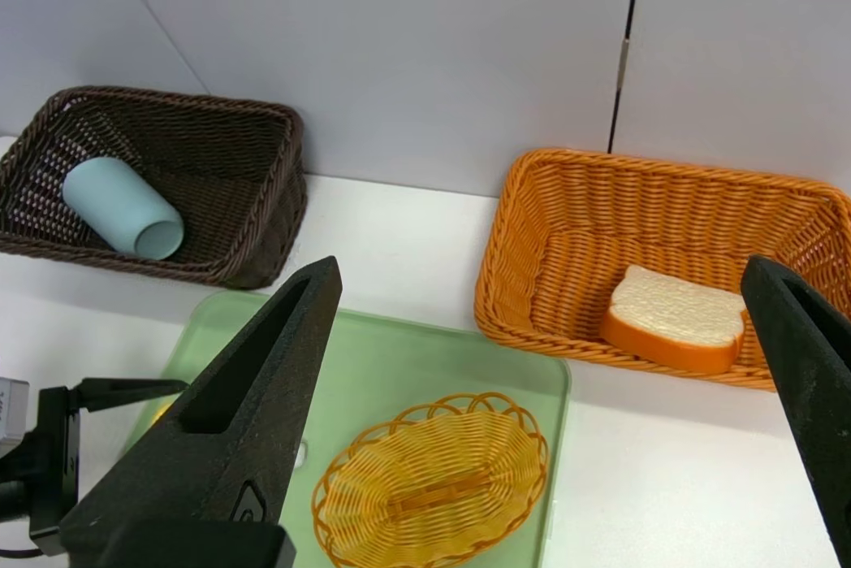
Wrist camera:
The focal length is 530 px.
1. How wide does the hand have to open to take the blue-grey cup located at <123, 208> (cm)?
6.9 cm
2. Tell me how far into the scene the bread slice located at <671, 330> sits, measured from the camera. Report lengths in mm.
380 mm
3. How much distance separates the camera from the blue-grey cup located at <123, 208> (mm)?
512 mm
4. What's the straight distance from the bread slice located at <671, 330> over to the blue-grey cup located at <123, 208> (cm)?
52.0 cm
